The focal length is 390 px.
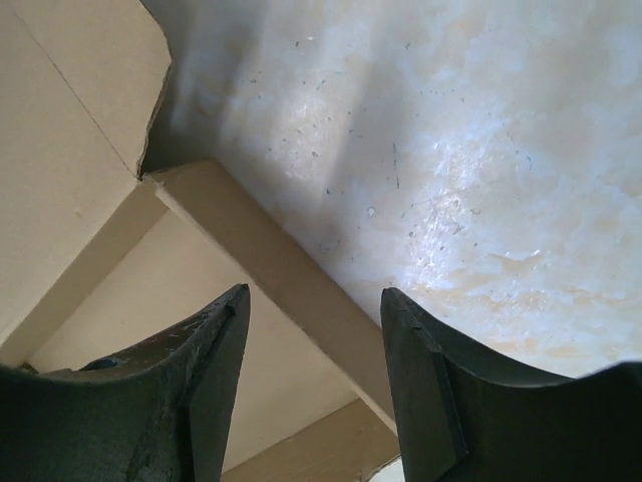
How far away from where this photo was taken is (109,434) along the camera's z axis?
55 millimetres

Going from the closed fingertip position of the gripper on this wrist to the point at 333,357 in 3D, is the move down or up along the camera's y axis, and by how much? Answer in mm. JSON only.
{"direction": "down", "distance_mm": 34}

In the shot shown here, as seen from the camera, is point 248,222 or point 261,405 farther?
point 261,405

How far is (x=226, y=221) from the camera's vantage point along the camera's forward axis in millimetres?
189

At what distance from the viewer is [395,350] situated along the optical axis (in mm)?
120

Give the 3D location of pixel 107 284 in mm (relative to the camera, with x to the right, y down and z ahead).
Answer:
(-147, 28, 269)

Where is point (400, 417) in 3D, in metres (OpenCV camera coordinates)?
(0.023, 0.050, 0.113)

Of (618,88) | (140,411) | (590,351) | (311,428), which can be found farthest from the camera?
(311,428)

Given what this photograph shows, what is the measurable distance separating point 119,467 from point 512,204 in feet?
0.669

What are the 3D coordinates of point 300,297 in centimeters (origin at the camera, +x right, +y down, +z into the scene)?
(-1.0, 2.7, 20.0)

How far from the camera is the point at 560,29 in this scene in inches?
6.75

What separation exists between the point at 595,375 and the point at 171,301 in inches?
10.32

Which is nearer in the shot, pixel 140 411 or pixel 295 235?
pixel 140 411

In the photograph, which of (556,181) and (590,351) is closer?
(556,181)

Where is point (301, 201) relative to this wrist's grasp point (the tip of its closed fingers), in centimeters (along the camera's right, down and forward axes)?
(-0.7, -4.4, 7.4)

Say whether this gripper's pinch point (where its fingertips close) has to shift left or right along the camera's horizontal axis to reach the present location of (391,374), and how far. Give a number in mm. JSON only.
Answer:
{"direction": "right", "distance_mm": 26}

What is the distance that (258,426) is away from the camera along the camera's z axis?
301 mm

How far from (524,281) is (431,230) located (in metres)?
0.061

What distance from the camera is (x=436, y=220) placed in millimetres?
215

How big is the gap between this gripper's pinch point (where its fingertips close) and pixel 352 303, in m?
0.096

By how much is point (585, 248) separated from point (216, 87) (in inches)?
8.42

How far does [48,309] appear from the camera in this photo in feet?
0.764

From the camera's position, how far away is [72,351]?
302 millimetres

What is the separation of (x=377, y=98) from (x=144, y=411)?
176 mm

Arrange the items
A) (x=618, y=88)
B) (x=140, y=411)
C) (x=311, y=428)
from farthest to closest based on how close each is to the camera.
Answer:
(x=311, y=428)
(x=618, y=88)
(x=140, y=411)

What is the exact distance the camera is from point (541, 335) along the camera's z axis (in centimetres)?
23.3

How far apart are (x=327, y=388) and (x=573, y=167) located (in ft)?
0.660
